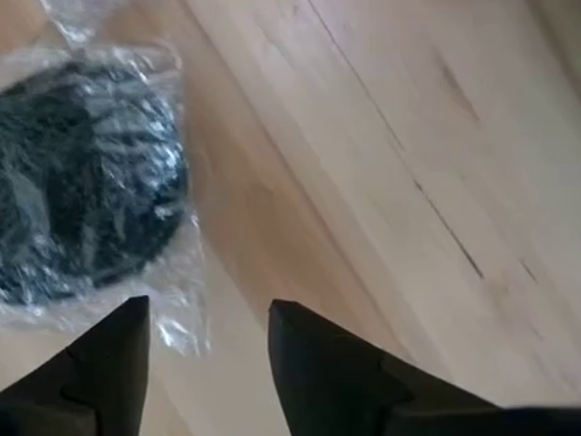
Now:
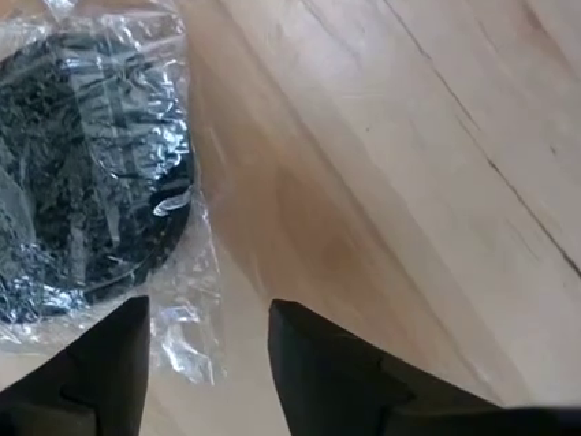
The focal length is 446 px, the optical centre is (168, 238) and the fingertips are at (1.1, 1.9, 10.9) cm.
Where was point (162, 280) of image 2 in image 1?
[158, 271]
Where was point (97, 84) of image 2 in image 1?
[108, 107]
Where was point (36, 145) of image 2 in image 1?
[54, 156]
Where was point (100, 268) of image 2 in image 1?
[106, 260]
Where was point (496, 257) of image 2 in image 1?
[420, 257]
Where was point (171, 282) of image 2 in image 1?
[166, 272]
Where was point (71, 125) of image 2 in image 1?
[85, 140]
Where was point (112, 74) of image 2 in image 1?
[120, 99]
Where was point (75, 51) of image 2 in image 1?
[89, 78]
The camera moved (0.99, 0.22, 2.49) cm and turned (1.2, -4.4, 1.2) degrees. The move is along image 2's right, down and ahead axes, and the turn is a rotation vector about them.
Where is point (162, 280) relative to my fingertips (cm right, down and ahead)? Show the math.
In image 1: (158, 271)
Lens distortion: small
With the camera's turn undone = (158, 271) rotated by (-1.2, 4.4, -1.2) degrees = (193, 280)
Shift in x = 193 − 162 = 31 px
Pixels from centre = 193 − 168 = 25 px
Depth = (focal length × move right − pixels from centre × move ahead) / shift = (446 × 0.99 − 25 × 2.49) / 31 = (441.54 − 62.25) / 31 = 379.29 / 31 = 12.2 cm
Right of the camera = (x − centre x) × depth / focal length = (162 − 168) × 12.2 / 446 = -0.2 cm
Down from the camera = (y − centre y) × depth / focal length = (280 − 238) × 12.2 / 446 = 1.1 cm
From the fingertips = (right, down, depth) − fingertips = (-0.2, 1.1, 12.2) − (1.1, 1.9, 10.9) = (-1.3, -0.8, 1.3) cm
Would closing now pinch that exact spot? no
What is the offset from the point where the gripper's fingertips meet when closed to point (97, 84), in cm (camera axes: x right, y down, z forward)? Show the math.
In image 1: (108, 107)
Lens distortion: small
With the camera's turn undone = (108, 107) rotated by (-1.2, 4.4, -1.2) degrees = (140, 119)
Shift in x = 140 − 97 = 43 px
Pixels from centre = 140 − 168 = -28 px
Depth = (focal length × move right − pixels from centre × move ahead) / shift = (446 × 0.99 − (-28) × 2.49) / 43 = (441.54 − (-69.72)) / 43 = 511.26 / 43 = 11.9 cm
Right of the camera = (x − centre x) × depth / focal length = (97 − 168) × 11.9 / 446 = -1.9 cm
Down from the camera = (y − centre y) × depth / focal length = (84 − 238) × 11.9 / 446 = -4.1 cm
From the fingertips = (right, down, depth) − fingertips = (-1.9, -4.1, 11.9) − (1.1, 1.9, 10.9) = (-3.0, -6.0, 1.0) cm
Would closing now pinch that exact spot? no
